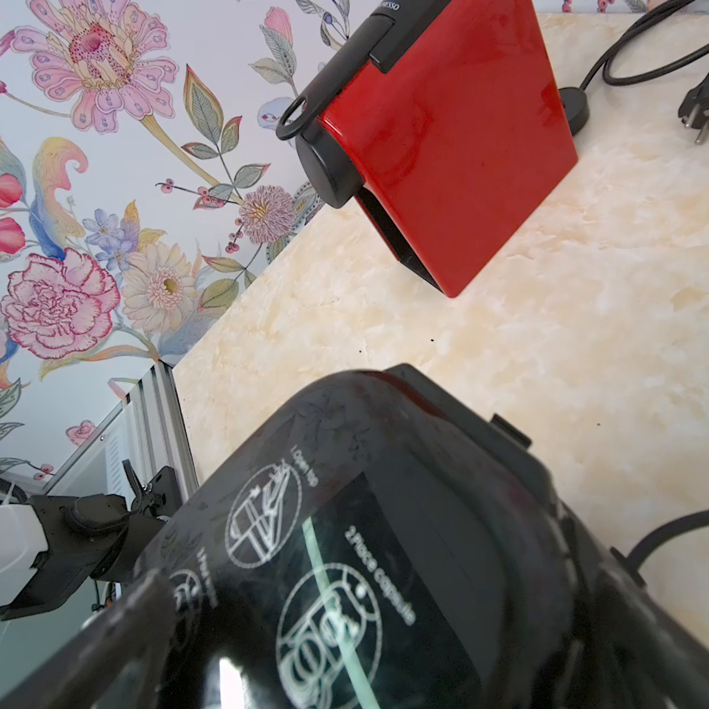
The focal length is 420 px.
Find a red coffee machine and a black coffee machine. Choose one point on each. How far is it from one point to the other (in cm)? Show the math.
Red coffee machine: pixel (430, 129), depth ≈ 32.9 cm
Black coffee machine: pixel (376, 592), depth ≈ 7.8 cm
Gap in the image plane ≈ 21.3 cm
Depth gap = 32.9 - 7.8 = 25.1 cm
Distance = √(gap in the image plane² + depth gap²) = √(21.3² + 25.1²) = 32.9 cm
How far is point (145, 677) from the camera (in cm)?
8.4
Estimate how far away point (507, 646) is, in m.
0.070
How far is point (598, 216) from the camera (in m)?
0.372
